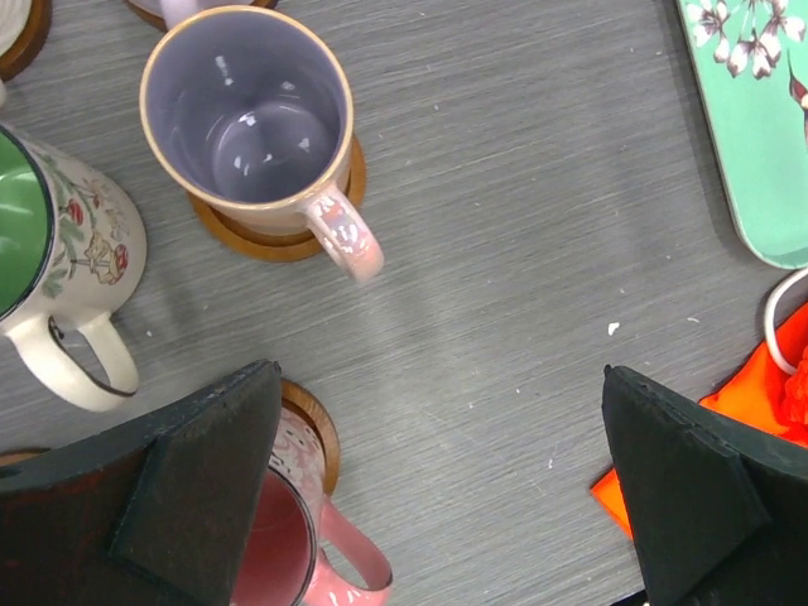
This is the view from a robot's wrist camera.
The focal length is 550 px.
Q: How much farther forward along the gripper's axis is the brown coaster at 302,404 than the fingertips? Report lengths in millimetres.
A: 91 mm
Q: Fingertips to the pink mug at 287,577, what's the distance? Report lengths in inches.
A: 5.6 in
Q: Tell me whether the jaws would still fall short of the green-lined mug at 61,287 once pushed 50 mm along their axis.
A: yep
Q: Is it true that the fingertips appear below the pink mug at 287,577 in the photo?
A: nope
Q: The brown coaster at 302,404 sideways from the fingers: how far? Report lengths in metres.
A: left 0.090 m
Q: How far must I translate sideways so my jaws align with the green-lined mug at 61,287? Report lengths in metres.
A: left 0.170 m
